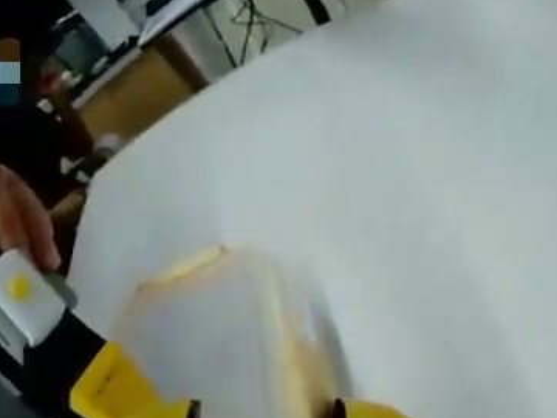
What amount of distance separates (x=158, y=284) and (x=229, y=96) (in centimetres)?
28.8

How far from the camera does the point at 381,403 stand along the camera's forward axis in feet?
0.48

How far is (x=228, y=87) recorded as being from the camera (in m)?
0.48

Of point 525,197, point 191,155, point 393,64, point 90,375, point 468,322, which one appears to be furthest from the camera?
point 191,155

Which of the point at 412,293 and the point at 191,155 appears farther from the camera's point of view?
the point at 191,155

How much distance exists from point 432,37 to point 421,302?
1.066 ft

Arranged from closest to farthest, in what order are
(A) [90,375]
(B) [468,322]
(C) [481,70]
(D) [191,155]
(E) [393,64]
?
(A) [90,375], (B) [468,322], (C) [481,70], (E) [393,64], (D) [191,155]

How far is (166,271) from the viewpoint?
0.28 metres

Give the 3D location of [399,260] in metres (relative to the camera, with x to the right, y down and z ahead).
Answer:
(0.076, 0.030, 0.192)

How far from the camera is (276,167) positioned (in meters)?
0.30

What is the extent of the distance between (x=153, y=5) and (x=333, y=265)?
0.75 metres

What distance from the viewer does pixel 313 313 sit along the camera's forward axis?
197mm

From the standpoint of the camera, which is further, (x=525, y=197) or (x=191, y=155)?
(x=191, y=155)

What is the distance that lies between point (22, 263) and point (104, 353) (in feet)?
0.15

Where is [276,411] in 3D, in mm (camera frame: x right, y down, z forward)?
(0, 117, 165)

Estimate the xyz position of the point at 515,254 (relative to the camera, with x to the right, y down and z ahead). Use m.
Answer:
(0.142, 0.021, 0.157)

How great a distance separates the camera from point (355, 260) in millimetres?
207

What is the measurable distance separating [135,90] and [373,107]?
168.8cm

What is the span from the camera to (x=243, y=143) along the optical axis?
353mm

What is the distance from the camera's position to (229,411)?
0.580ft

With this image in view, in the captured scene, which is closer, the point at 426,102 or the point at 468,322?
the point at 468,322

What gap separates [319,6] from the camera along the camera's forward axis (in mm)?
637

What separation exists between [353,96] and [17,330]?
32.6cm
